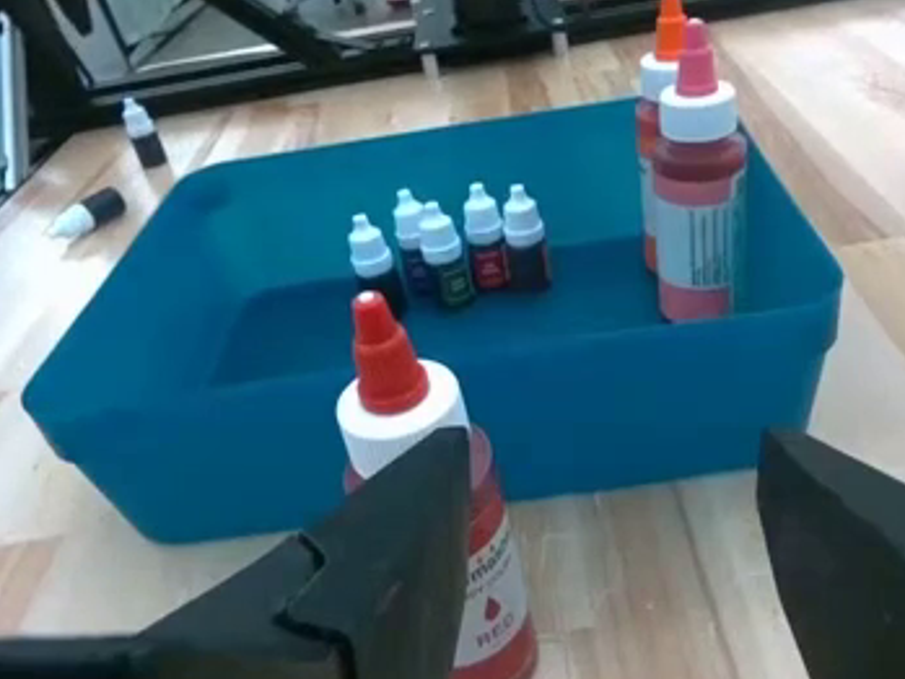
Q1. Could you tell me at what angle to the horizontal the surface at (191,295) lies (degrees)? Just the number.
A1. 86

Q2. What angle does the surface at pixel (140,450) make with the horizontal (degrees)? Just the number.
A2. 83

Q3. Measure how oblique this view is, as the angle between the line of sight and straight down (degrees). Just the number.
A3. 56

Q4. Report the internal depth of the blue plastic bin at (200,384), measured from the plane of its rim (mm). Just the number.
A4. 69

